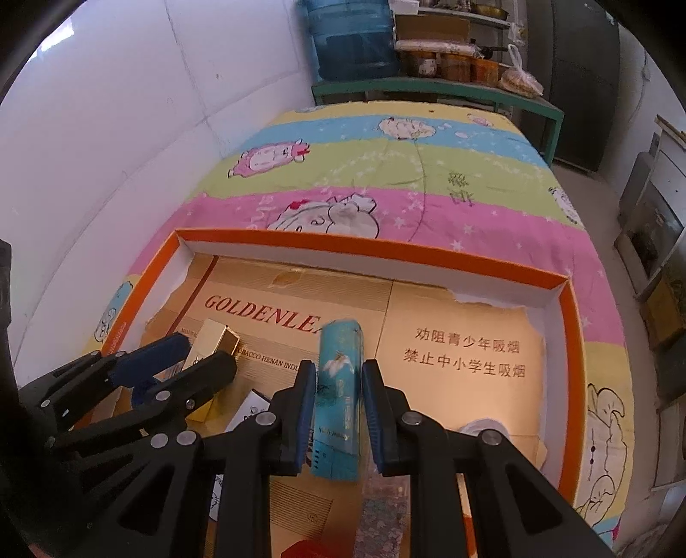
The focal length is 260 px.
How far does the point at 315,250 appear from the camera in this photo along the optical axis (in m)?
0.169

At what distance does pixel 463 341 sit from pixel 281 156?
31.9 cm

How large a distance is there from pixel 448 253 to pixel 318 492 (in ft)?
0.475

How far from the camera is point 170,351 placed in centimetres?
14.2

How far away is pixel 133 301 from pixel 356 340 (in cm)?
17.7

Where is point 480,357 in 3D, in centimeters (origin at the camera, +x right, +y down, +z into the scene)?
(7.9, 3.2, 13.1)

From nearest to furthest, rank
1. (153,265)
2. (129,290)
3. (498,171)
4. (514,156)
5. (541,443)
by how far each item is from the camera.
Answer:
1. (541,443)
2. (153,265)
3. (129,290)
4. (498,171)
5. (514,156)

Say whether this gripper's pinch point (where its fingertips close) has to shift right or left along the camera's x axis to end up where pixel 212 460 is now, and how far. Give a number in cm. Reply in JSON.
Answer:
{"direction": "left", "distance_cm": 4.0}

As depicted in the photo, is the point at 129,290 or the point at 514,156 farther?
the point at 514,156

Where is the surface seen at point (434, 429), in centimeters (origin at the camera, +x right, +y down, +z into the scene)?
(3.0, 4.0, 7.2)

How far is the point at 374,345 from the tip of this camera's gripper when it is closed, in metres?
0.027

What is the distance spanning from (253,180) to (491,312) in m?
0.289

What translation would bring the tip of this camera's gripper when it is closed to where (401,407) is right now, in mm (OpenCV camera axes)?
(21, 2, -43)

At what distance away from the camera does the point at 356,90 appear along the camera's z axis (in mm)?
618

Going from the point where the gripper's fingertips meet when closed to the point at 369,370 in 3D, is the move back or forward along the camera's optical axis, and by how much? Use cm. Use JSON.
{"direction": "back", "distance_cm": 1.9}

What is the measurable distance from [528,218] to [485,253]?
80 millimetres

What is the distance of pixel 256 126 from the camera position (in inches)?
17.25

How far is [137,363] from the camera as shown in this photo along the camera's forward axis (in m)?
0.119

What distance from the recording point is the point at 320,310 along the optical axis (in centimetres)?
16.3

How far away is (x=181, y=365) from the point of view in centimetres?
15.2

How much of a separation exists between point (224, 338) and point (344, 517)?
117 millimetres

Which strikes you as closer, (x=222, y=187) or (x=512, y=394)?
(x=512, y=394)

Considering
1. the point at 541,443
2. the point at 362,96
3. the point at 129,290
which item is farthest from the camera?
the point at 362,96

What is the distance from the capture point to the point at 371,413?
0.089 metres

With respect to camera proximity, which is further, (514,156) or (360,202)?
(514,156)

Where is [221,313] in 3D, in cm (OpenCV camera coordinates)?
(-8.4, 0.9, 17.4)

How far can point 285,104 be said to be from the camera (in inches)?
20.51
